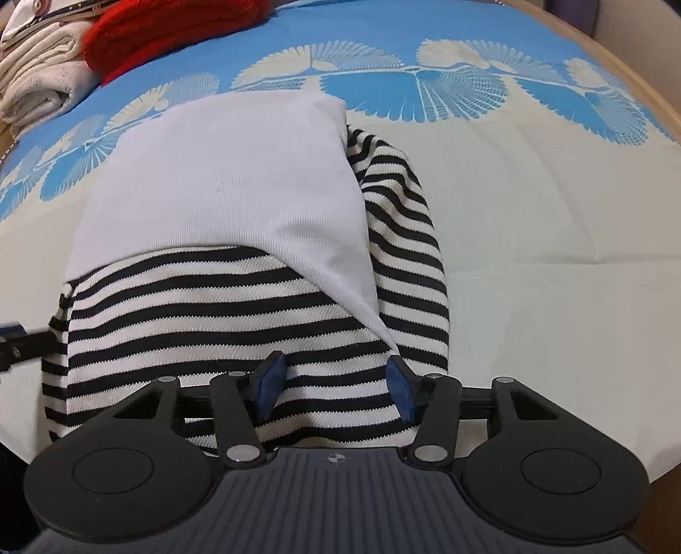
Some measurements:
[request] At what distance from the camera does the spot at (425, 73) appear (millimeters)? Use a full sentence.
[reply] The estimated depth of the spot at (425, 73) from the camera is 371 mm.
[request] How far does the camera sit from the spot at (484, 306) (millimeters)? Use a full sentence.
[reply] The distance between the lens and the spot at (484, 306) is 200 mm.
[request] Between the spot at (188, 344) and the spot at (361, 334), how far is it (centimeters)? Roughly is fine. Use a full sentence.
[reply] The estimated distance from the spot at (188, 344) to the spot at (361, 334) is 9 cm.
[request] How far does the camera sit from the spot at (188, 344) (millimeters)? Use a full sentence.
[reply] The spot at (188, 344) is at a depth of 142 mm.
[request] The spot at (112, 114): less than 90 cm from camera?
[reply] Yes.
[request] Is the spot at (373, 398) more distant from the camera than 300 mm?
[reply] No.
